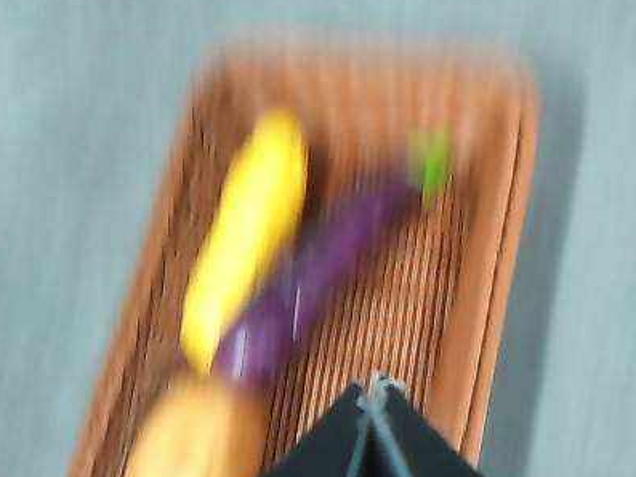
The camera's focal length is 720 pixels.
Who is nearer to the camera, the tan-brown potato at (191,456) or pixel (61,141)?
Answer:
The tan-brown potato at (191,456).
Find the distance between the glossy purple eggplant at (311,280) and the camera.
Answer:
~33.8 centimetres.
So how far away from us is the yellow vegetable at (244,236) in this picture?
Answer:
~37.2 centimetres.
